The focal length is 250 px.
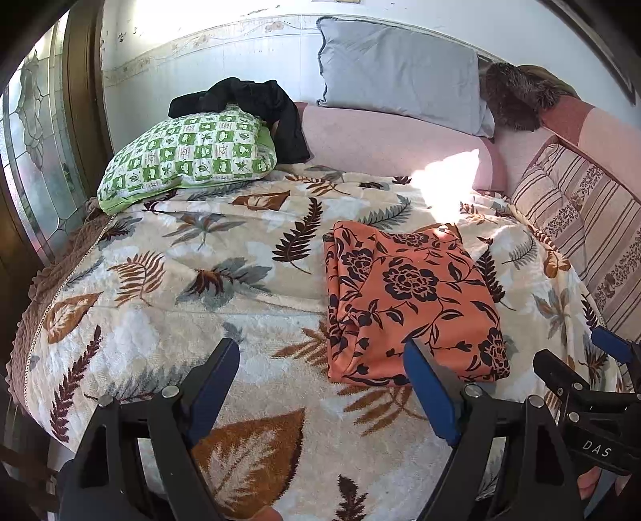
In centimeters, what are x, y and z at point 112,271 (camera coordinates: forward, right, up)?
(35.6, -40.6, 0.9)

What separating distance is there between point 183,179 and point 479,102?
99.5 centimetres

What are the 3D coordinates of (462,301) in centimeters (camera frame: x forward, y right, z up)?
(28.3, 18.8, -3.5)

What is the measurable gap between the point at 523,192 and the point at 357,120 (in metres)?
0.591

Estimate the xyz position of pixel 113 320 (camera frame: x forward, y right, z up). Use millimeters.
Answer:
(274, -316, -68)

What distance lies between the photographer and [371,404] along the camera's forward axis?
0.234 metres

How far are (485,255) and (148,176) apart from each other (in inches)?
31.37

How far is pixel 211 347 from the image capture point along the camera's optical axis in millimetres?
272

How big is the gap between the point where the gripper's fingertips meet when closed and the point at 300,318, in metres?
0.190

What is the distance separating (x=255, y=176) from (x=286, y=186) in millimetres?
85

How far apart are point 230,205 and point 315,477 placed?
0.493 metres

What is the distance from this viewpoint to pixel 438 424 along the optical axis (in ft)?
0.229

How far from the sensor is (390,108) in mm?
627

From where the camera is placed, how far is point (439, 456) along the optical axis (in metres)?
0.185

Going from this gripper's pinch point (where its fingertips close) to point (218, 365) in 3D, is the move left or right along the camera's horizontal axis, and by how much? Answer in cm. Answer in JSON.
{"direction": "left", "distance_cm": 4.2}

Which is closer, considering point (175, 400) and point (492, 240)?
point (175, 400)

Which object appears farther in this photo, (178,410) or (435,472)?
(435,472)

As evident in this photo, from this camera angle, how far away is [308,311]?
1.065 ft

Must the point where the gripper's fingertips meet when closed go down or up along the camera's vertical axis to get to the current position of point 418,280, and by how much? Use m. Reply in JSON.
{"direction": "up", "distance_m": 0.028}

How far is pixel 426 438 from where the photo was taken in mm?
201

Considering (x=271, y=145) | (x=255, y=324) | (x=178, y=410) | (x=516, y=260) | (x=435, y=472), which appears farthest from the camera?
(x=271, y=145)

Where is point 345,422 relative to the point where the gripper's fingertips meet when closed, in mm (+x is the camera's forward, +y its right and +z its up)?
(88, 27, -116)

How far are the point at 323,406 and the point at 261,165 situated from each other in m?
0.514

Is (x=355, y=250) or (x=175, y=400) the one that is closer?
(x=175, y=400)

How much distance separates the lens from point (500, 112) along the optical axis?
23.08 inches

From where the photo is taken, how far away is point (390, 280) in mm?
311

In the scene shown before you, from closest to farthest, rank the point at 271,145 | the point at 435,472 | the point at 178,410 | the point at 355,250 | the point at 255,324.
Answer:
the point at 178,410 < the point at 435,472 < the point at 255,324 < the point at 355,250 < the point at 271,145
